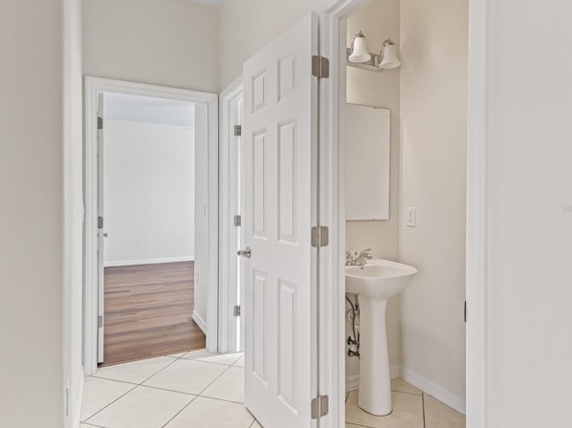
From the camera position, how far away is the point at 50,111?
41.7 inches

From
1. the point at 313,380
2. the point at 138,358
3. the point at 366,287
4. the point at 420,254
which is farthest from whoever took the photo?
the point at 138,358

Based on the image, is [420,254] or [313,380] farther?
[420,254]

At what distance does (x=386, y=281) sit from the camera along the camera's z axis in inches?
79.5

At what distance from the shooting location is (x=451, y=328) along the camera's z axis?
88.4 inches

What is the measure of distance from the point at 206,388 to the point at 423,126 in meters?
2.23

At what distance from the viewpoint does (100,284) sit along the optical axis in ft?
9.37

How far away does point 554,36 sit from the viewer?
782 millimetres

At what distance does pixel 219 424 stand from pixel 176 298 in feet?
9.27

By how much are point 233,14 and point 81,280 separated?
2.19m

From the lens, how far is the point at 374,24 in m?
2.44

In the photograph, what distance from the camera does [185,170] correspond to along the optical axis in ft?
24.8

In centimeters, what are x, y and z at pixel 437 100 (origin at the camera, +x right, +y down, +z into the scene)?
(95, -71, 230)

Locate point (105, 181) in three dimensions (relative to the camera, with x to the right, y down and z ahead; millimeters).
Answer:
(-3247, -580, 6783)

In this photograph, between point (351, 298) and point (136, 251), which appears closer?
point (351, 298)

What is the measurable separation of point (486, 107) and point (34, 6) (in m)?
1.23

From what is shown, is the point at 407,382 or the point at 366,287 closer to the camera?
the point at 366,287

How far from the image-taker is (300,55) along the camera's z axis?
1.63m

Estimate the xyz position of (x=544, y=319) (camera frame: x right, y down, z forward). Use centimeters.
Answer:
(57, 23, 81)

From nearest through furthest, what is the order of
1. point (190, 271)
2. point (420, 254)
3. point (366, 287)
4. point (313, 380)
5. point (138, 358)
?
point (313, 380) < point (366, 287) < point (420, 254) < point (138, 358) < point (190, 271)

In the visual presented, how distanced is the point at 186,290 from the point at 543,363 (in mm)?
4727

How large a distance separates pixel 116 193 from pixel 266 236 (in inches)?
228

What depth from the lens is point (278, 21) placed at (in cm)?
203
